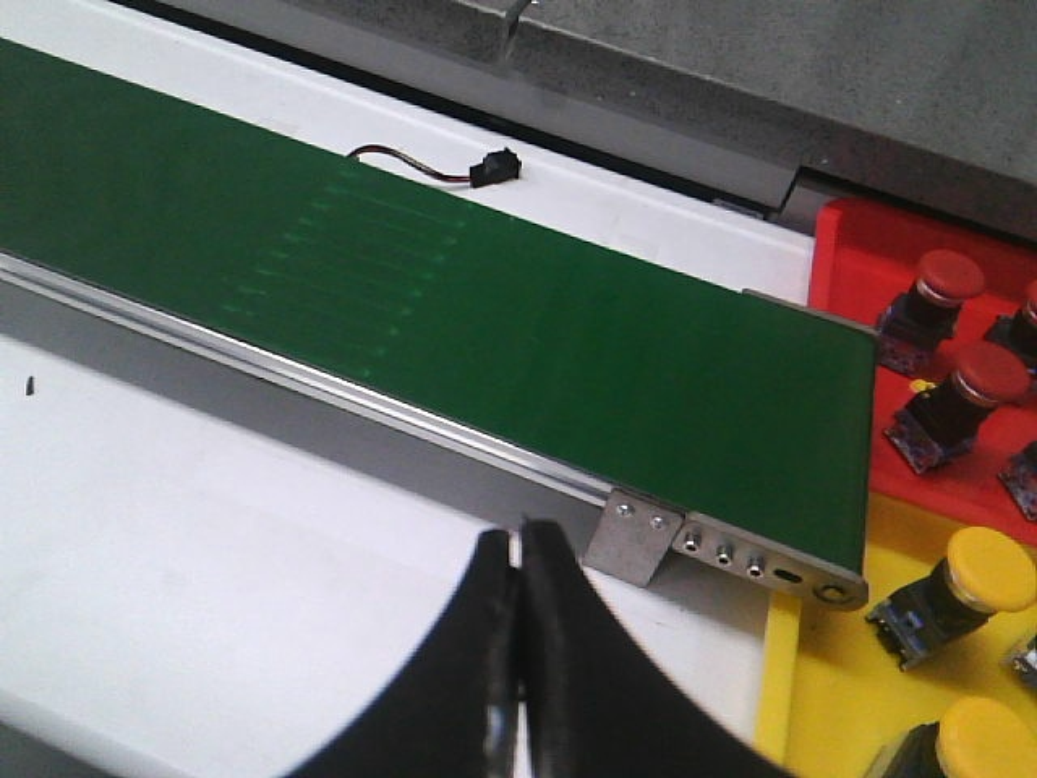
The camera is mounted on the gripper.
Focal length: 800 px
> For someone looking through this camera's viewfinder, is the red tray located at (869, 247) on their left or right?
Right.
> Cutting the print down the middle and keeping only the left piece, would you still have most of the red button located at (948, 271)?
No.
